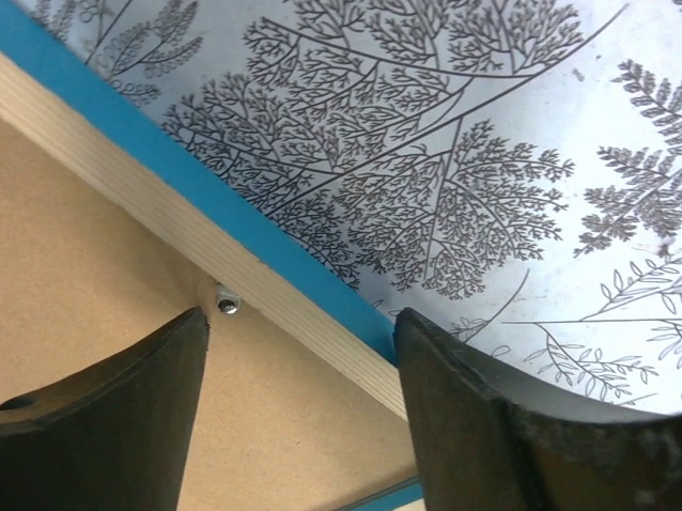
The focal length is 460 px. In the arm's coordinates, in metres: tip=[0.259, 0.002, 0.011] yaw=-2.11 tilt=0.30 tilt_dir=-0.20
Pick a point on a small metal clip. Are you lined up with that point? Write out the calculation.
Small metal clip: at (225, 305)
Going straight down, the gripper lands at: (299, 318)
Gap right in the picture ≈ -0.026 m
Gap up in the picture ≈ 0.002 m
Picture right, in the arm's axes = (cos(yaw), sin(yaw)) = (cos(-2.11), sin(-2.11)) = (-0.513, -0.858)
Picture up, in the arm's axes = (-sin(yaw), cos(yaw)) = (0.858, -0.513)
Move = gap right * picture right + gap up * picture up = -0.026 * (-0.513, -0.858) + 0.002 * (0.858, -0.513) = (0.015, 0.021) m
Goal = tip + move = (0.259, 0.002) + (0.015, 0.021) = (0.274, 0.023) m
Distance to move = sqrt(0.015^2 + 0.021^2) = 0.026 m
Lined up (within 0.02 m)? 0.026 >= 0.02, so no
